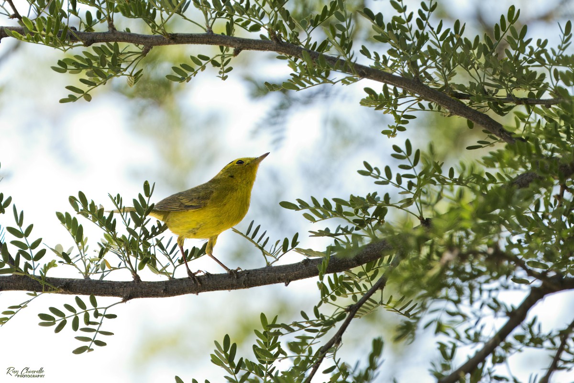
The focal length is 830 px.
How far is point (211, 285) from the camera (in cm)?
37.7
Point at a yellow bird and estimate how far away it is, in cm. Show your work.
Location: (209, 205)
Edges: (174, 233), (268, 154)
Size in the image = sqrt((268 - 174)^2 + (233 - 154)^2) = 123 px
True size: about 7.5 cm
Distance = focal length * true size / size in the image = 830 * 7.5 / 123 = 50.6 cm
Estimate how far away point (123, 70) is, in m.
0.35
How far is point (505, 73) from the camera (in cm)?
32.5
